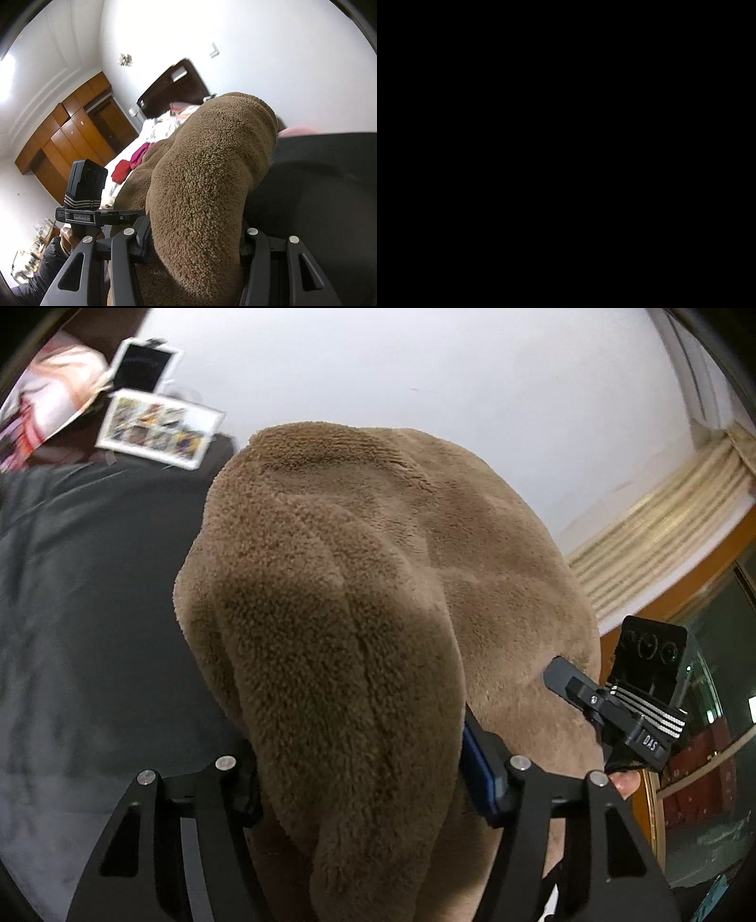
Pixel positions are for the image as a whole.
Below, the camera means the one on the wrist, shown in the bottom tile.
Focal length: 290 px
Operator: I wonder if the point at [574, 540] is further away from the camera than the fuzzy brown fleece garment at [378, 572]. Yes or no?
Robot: yes
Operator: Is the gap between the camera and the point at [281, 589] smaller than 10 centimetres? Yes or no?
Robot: yes
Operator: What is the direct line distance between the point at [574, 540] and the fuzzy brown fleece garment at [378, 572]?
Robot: 149 centimetres
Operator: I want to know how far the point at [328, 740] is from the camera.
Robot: 7 centimetres
